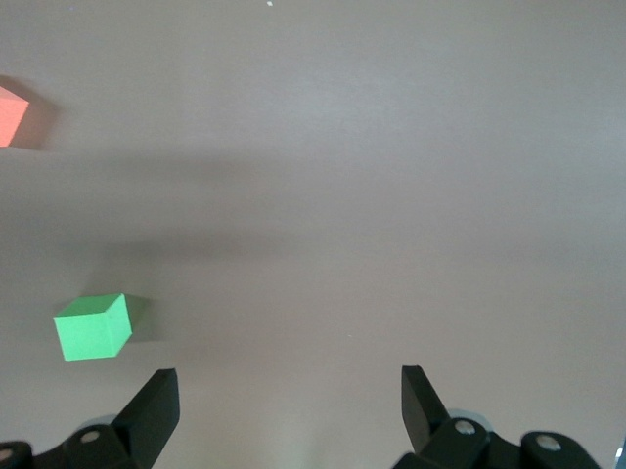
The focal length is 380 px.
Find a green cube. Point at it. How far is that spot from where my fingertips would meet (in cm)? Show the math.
Where the fingertips would meet: pixel (290, 373), depth: about 16.4 cm
Green cube: pixel (93, 327), depth: about 45.7 cm
Ahead = object depth - fingertip depth = 45.7 - 16.4 = 29.3 cm
Right of the fingertips: about -26.0 cm
Down from the fingertips: about 5.2 cm
Total distance = sqrt(ahead^2 + right^2 + down^2) = sqrt(29.3^2 + (-26.0)^2 + 5.2^2) = 39.5 cm
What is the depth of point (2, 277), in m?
0.49
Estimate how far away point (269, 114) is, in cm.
47.0
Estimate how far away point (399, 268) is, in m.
0.54
